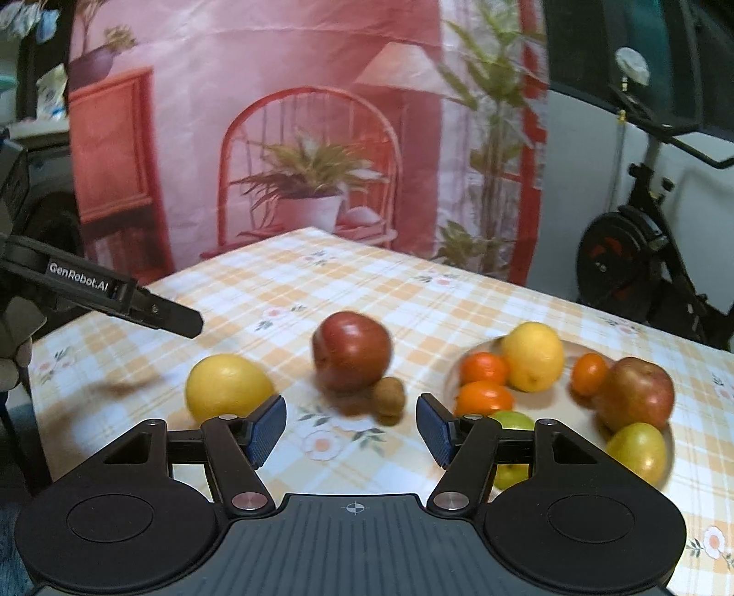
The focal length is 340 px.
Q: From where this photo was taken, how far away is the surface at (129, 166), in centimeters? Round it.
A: 54cm
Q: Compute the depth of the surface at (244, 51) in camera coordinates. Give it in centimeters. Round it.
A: 50cm
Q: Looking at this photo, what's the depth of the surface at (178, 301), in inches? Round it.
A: 16in
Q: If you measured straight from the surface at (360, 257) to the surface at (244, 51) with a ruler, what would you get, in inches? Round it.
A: 20in
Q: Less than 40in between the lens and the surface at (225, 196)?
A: yes
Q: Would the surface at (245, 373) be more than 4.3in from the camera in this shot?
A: yes
